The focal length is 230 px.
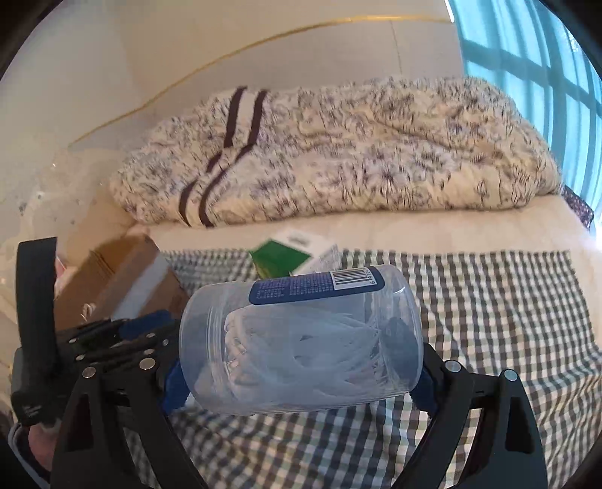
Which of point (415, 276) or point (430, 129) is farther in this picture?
point (430, 129)

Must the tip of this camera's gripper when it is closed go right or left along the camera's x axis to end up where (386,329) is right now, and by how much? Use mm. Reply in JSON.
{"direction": "right", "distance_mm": 29}

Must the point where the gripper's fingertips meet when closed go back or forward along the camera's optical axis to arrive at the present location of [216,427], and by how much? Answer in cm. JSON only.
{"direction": "forward", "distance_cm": 6.9}

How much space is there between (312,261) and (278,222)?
10.34 inches

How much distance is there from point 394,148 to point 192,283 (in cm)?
52.0

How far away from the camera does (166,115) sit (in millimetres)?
1243

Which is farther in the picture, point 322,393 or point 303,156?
point 303,156

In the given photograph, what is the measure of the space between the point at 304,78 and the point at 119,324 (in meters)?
1.235

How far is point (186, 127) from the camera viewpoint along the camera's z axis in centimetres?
76.8

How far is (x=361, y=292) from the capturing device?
0.082 meters

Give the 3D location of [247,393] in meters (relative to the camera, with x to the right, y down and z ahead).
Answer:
(-0.019, 0.050, 0.070)

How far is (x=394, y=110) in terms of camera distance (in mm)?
524

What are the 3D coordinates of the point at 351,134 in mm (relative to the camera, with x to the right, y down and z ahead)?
(149, -346, 608)

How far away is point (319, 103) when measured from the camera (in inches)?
26.88

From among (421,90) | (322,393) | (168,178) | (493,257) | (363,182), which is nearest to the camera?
(322,393)

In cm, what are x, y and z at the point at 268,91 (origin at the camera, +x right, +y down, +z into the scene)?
(-13.6, -68.2, 80.7)

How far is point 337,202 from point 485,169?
314 mm

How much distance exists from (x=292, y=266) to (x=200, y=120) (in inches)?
32.03

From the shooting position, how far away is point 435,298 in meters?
0.263

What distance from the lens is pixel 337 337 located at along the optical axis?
7.4 centimetres

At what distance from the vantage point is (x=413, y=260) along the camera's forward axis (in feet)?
1.034

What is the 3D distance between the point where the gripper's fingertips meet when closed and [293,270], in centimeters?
12.7

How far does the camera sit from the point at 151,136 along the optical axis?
77.8 centimetres

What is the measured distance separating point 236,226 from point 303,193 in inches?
7.64

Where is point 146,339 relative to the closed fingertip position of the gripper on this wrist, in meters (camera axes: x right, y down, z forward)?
(-0.111, 0.025, 0.001)

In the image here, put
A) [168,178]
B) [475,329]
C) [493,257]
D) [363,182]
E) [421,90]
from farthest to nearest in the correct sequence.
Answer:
[168,178]
[421,90]
[363,182]
[493,257]
[475,329]

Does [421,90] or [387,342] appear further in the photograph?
[421,90]
